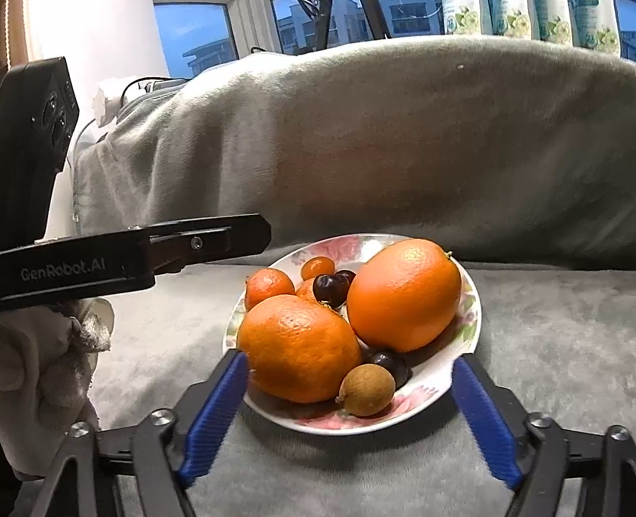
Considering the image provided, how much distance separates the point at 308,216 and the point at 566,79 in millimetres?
253

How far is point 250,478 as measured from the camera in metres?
0.15

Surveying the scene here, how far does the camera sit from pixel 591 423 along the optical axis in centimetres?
10.7

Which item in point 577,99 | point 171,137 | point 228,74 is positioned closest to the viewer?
point 577,99

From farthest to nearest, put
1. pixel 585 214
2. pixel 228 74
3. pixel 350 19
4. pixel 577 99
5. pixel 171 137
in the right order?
pixel 350 19 → pixel 171 137 → pixel 228 74 → pixel 585 214 → pixel 577 99

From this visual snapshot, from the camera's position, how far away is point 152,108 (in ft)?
0.96

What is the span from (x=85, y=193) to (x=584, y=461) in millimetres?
587

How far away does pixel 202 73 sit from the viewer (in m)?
0.28

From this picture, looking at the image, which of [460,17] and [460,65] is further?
[460,17]

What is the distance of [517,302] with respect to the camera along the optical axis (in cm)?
20.2

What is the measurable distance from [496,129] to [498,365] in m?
0.17

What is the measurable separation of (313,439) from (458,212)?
0.20 m

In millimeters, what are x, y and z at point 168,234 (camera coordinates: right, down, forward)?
(-61, -10, 116)

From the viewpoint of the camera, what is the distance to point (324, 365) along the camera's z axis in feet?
0.48

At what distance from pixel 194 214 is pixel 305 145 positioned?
0.18 metres

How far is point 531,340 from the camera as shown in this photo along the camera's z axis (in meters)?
0.17

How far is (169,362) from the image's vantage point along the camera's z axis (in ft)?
0.79

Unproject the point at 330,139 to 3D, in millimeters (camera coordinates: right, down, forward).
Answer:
(8, -94, 234)

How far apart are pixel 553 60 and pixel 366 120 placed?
152 mm

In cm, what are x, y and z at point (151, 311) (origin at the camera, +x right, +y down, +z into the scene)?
(-19.0, 5.7, 31.3)

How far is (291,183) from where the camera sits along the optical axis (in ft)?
0.88

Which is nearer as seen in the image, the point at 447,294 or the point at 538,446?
the point at 538,446
